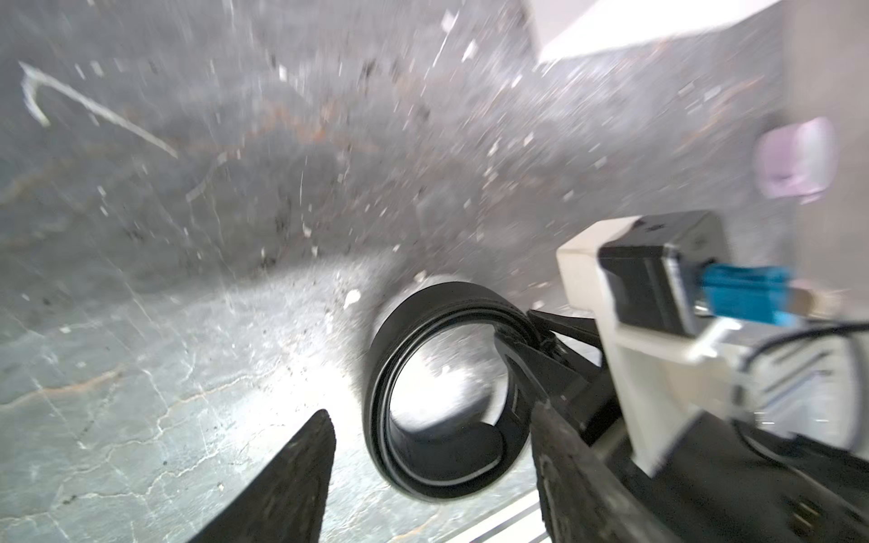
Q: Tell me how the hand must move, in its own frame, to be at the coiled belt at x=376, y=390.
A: 1.2 inches left, then 1.8 inches down, then 2.2 inches forward
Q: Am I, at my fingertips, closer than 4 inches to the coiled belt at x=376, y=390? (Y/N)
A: Y
